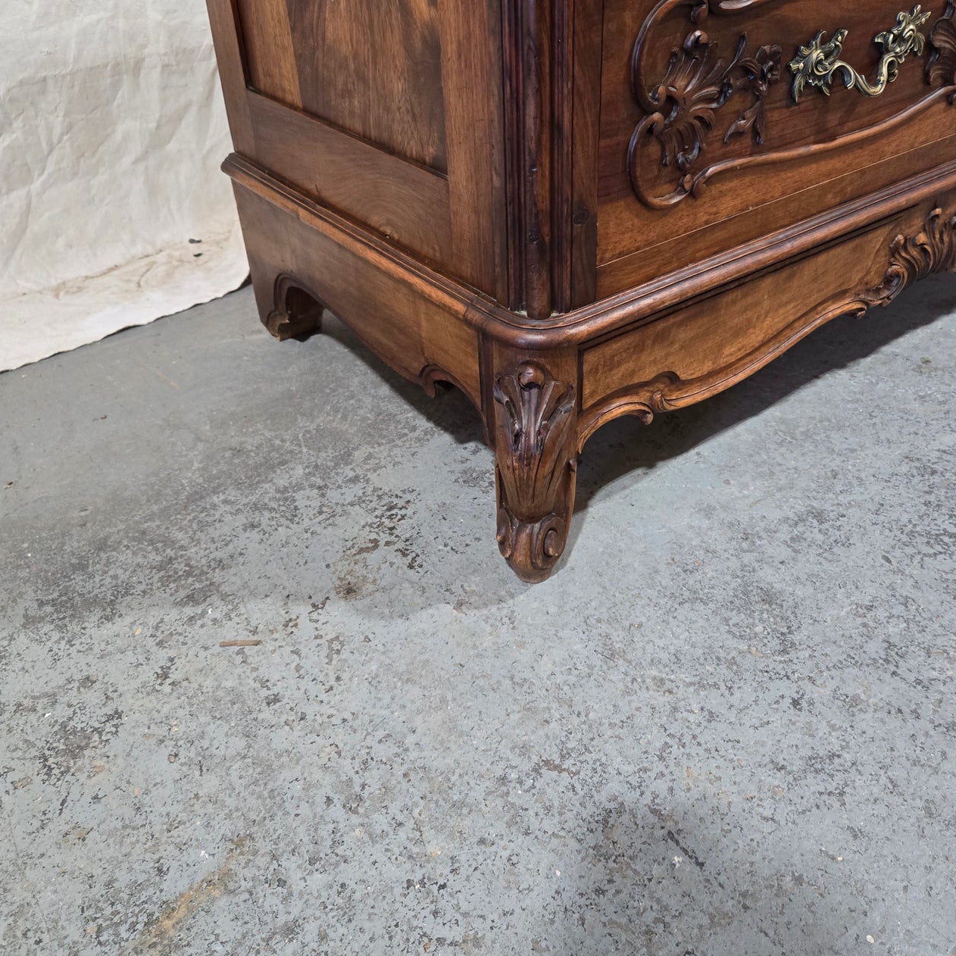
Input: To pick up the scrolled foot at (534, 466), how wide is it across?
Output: ~0.073 m.
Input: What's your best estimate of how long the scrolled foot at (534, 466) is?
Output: ~0.214 m.
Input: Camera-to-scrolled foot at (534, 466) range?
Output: ~1.181 m.
